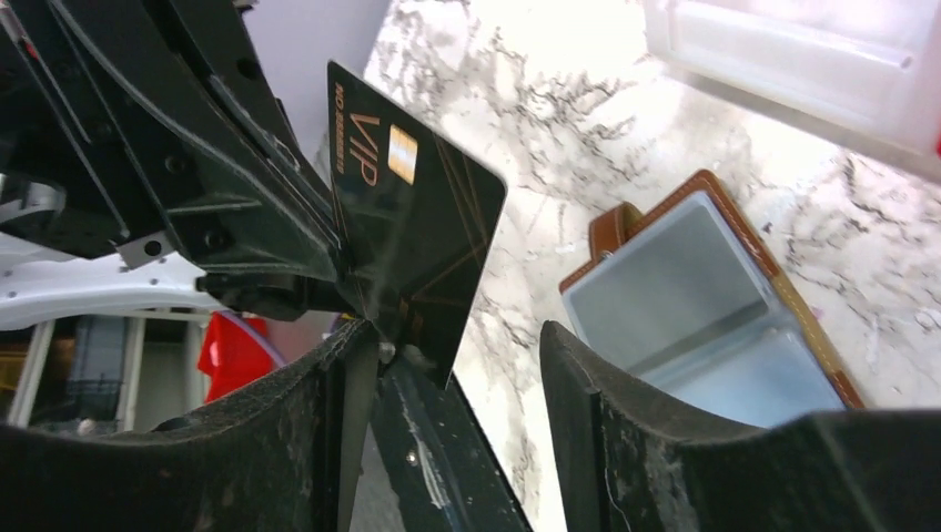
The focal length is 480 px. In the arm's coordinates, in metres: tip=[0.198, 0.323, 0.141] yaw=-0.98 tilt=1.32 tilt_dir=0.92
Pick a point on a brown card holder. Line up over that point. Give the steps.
Brown card holder: pixel (621, 222)
Where the gripper would land: (456, 329)
Gap right in the picture ≈ -0.013 m, after correcting for the viewing angle (in raw pixels, the point is right of the landing spot)
Gap up in the picture ≈ 0.068 m
Picture right, in the arm's axes = (cos(yaw), sin(yaw)) = (cos(-0.98), sin(-0.98)) = (0.557, -0.830)
Picture up, in the arm's axes = (-sin(yaw), cos(yaw)) = (0.830, 0.557)
Move = gap right × picture right + gap up × picture up = -0.013 × (0.557, -0.830) + 0.068 × (0.830, 0.557) = (0.049, 0.049) m
New position = tip + move = (0.198, 0.323) + (0.049, 0.049) = (0.247, 0.372) m
Distance to move = √(0.049² + 0.049²) = 0.069 m
Already lined up (within 0.02 m)? 0.069 ≥ 0.02, so no
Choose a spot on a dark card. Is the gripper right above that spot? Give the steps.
Dark card: pixel (420, 196)
Where the gripper would land: (456, 329)
Gap right in the picture ≈ 0.034 m, after correcting for the viewing angle (in raw pixels, the point is left of the landing spot)
Gap up in the picture ≈ 0.022 m
Picture right, in the arm's axes = (cos(yaw), sin(yaw)) = (cos(-0.98), sin(-0.98)) = (0.557, -0.830)
Picture up, in the arm's axes = (-sin(yaw), cos(yaw)) = (0.830, 0.557)
Move = gap right × picture right + gap up × picture up = 0.034 × (0.557, -0.830) + 0.022 × (0.830, 0.557) = (0.037, -0.016) m
New position = tip + move = (0.198, 0.323) + (0.037, -0.016) = (0.235, 0.307) m
Distance to move = √(0.037² + (-0.016)²) = 0.040 m
Lined up (within 0.02 m)? 0.040 ≥ 0.02, so no
